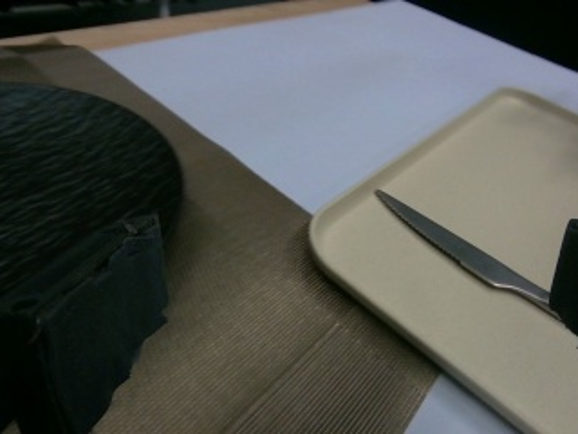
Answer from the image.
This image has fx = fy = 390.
Okay, the spot at pixel <253, 226> versus the spot at pixel <374, 384>: which one's closer to the camera? Reply in plain English. Answer: Of the two, the spot at pixel <253, 226> and the spot at pixel <374, 384>, the one nearest the camera is the spot at pixel <374, 384>.
Is the knife near <463, 252> less than 300 mm from the camera? Answer: Yes.
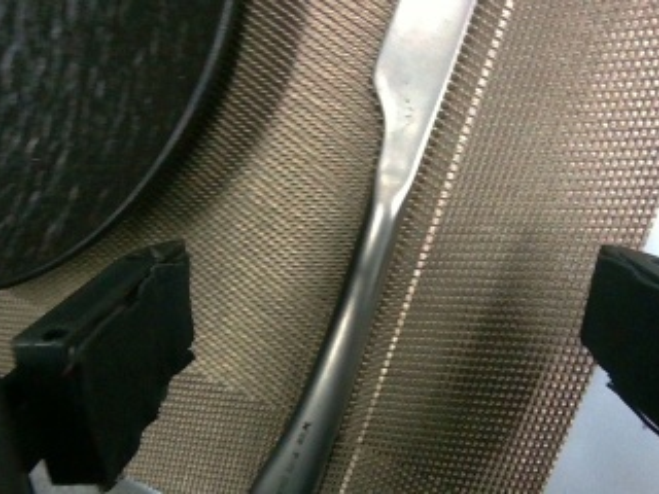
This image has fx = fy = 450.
Okay, the spot at pixel <209, 126> versus the woven brown mat near <546, 155>: which one's closer to the camera? Reply in plain English. Answer: Of the two, the spot at pixel <209, 126> and the woven brown mat near <546, 155>, the one nearest the camera is the woven brown mat near <546, 155>.
Is the spot at pixel <561, 353> less than 200 mm from the camera? Answer: Yes.
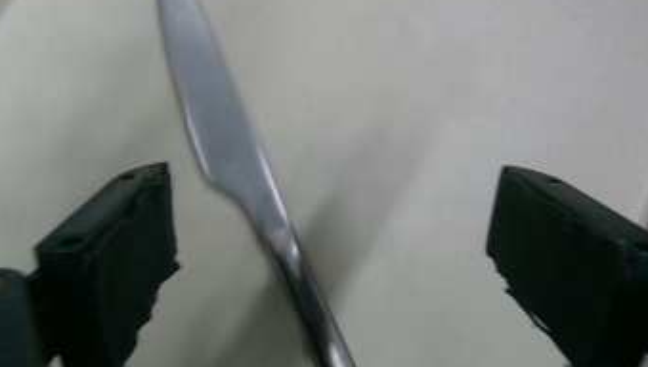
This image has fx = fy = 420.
Is the spot at pixel <606, 213> less than 100 mm from the camera? Answer: Yes.
